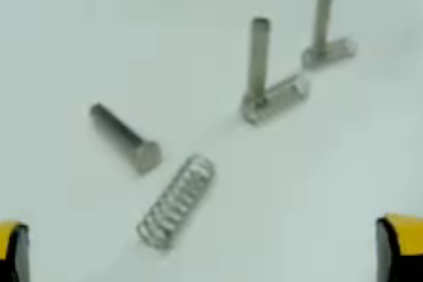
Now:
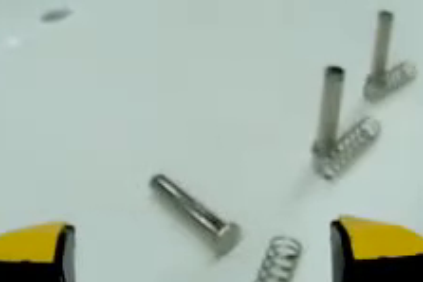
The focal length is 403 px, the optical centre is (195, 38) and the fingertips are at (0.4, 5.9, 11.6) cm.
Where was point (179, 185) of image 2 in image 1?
[115, 116]
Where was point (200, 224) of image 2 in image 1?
[125, 144]
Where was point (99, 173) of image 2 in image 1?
[49, 104]
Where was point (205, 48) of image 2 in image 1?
[163, 18]
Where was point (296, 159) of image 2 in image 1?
[226, 105]
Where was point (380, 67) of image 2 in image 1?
[320, 40]
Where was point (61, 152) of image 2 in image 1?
[19, 88]
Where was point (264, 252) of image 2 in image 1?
[178, 169]
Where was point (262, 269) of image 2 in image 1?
[174, 184]
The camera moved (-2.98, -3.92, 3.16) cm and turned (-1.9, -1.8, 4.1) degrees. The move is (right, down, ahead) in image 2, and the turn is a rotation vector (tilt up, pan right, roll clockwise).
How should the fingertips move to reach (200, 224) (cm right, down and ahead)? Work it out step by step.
In image 1: (125, 144)
Lens distortion: too large to triangulate
Depth by eye ≈ 18.1 cm
Right of the camera ≈ 0.2 cm
Down from the camera ≈ 9.0 cm
Offset = (right, down, depth) − fingertips = (0.2, 9.0, 18.1) − (0.4, 5.9, 11.6) = (-0.2, 3.1, 6.5) cm
Is that point where the fingertips would close? no
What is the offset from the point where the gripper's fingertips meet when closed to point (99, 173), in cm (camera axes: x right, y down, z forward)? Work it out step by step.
In image 1: (49, 104)
Lens distortion: large, but it mostly cancels out here
Corrected for the turn = (49, 104) rotated by (1.9, 1.8, -4.1) degrees = (68, 99)
Shift in y = 99 − 173 = -74 px
Pixels from centre = 99 − 38 = 61 px
Depth = (focal length × move down − pixels from centre × move ahead) / shift = (403 × (-3.92) − 61 × 3.16) / (-74) = (-1579.76 − 192.76) / (-74) = -1772.52 / (-74) = 24.0 cm
Right of the camera ≈ -6.0 cm
Down from the camera ≈ 8.5 cm
Offset = (right, down, depth) − fingertips = (-6.0, 8.5, 24.0) − (0.4, 5.9, 11.6) = (-6.4, 2.6, 12.4) cm
Is that point where the fingertips would close? no
